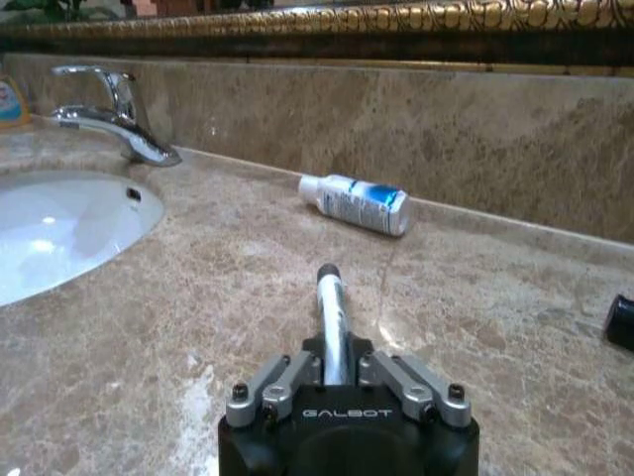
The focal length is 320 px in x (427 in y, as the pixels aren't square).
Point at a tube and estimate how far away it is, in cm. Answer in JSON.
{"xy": [355, 201], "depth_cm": 36.5}
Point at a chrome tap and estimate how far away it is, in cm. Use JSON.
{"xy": [111, 119], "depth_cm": 53.2}
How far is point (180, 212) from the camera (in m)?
0.43
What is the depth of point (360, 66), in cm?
42.2
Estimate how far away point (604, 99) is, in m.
0.31
